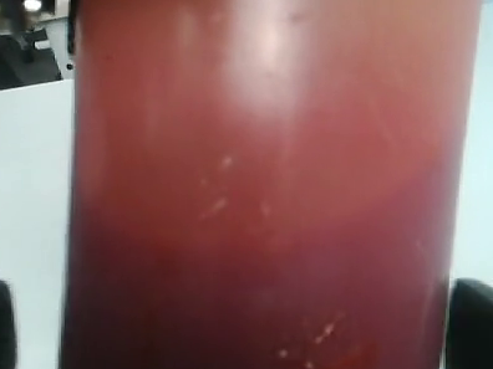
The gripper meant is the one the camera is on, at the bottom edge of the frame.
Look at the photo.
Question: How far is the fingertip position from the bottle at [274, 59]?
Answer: The fingertips are 6.3cm from the bottle at [274, 59].

